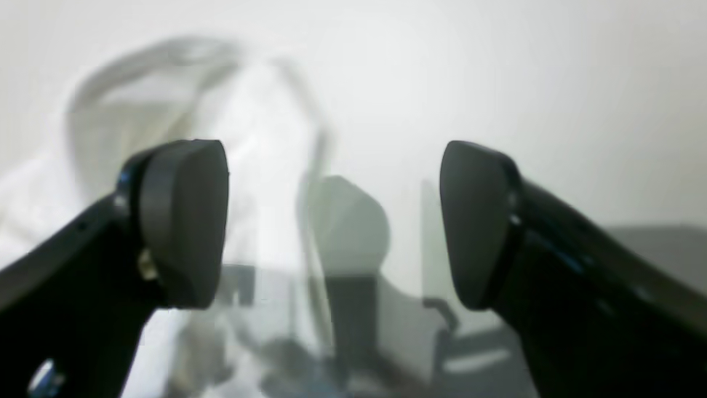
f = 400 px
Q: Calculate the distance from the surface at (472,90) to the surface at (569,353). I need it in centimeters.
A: roughly 9.6cm
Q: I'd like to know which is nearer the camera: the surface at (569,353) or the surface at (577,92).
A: the surface at (569,353)
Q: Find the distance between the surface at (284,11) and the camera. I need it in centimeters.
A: roughly 16.1cm
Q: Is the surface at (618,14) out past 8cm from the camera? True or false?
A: true
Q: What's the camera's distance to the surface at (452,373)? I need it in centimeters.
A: roughly 15.1cm
